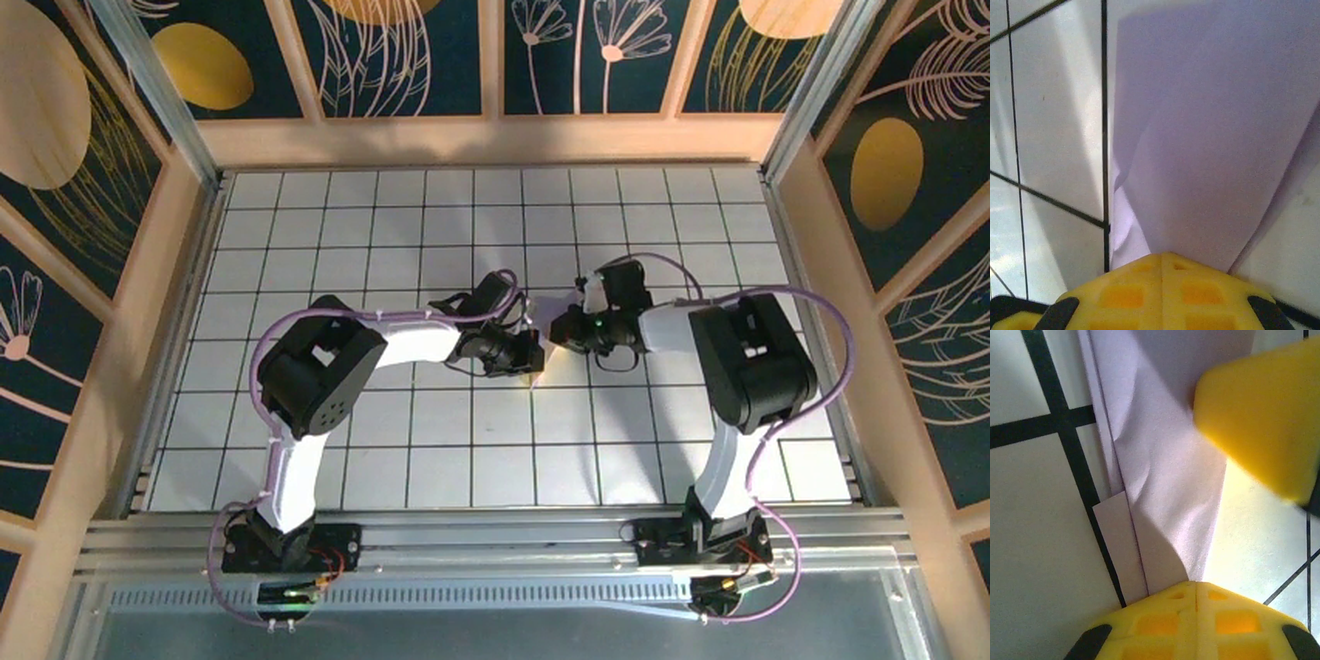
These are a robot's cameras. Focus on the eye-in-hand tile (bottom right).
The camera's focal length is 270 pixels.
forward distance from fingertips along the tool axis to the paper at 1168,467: 0.5 centimeters.
